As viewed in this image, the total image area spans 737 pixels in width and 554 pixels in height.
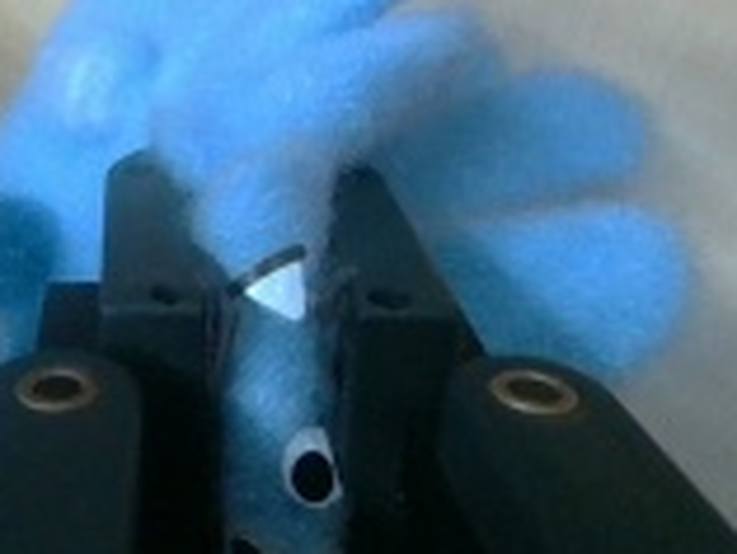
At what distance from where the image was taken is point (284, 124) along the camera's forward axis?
0.096 metres

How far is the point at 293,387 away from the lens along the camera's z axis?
0.268 feet

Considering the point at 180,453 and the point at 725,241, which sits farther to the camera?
the point at 725,241

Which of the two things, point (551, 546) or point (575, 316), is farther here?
point (575, 316)

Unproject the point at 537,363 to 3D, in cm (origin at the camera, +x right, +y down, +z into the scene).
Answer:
(1.1, 0.6, 7.8)

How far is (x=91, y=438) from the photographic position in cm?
6.4

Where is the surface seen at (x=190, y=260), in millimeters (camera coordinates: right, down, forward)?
(-14, -1, 81)

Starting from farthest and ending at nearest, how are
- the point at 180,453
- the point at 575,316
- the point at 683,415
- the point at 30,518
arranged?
1. the point at 683,415
2. the point at 575,316
3. the point at 180,453
4. the point at 30,518

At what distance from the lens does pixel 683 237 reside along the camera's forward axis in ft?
0.465

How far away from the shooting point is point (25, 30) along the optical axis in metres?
0.171

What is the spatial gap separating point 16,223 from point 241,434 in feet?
0.119

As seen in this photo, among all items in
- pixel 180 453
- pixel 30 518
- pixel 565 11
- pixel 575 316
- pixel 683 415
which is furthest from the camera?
pixel 565 11

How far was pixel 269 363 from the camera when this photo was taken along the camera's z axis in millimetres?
82

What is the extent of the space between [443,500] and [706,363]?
7.4 cm

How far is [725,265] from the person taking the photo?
140 millimetres

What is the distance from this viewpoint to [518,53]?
15.6 centimetres

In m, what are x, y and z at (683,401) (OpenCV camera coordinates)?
(0.035, 0.014, 0.133)

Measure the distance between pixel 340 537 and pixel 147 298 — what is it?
0.023m

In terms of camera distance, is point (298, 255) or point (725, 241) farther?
point (725, 241)

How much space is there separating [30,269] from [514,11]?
0.091 m

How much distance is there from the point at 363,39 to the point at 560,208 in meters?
0.032

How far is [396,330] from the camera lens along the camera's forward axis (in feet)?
0.249
